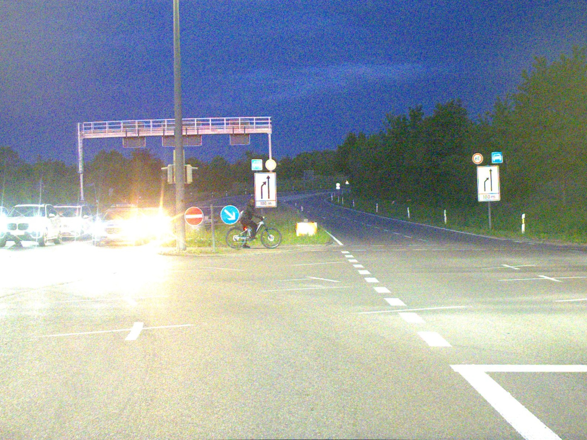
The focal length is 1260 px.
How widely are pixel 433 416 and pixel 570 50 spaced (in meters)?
62.6

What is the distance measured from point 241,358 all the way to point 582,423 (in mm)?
4743

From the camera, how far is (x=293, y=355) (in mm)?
13074

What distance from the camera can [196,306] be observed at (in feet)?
65.2

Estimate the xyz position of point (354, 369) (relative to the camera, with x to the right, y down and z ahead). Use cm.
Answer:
(59, 142, 1202)

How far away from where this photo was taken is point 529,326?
53.6ft

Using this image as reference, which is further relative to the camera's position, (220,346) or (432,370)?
(220,346)

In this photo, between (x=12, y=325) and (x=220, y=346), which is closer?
(x=220, y=346)

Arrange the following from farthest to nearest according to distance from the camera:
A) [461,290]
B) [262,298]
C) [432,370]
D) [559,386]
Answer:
[461,290] > [262,298] > [432,370] > [559,386]

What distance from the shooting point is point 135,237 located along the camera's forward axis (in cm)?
4866

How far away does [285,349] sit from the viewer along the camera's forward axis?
13658mm

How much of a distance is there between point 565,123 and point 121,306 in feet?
169

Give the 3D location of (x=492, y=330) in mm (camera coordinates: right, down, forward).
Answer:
(2518, 1386, 15875)

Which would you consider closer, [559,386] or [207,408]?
[207,408]

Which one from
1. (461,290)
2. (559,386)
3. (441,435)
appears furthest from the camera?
(461,290)

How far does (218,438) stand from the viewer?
8.34m

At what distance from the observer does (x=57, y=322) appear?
55.9 ft

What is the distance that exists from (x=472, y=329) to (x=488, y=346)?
6.01 feet

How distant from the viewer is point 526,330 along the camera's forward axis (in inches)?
622

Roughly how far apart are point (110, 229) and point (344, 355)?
36.6m

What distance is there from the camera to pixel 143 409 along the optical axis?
955cm

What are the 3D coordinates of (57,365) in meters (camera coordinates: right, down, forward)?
(-2.30, 1.40, 12.25)

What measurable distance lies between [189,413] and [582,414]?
115 inches
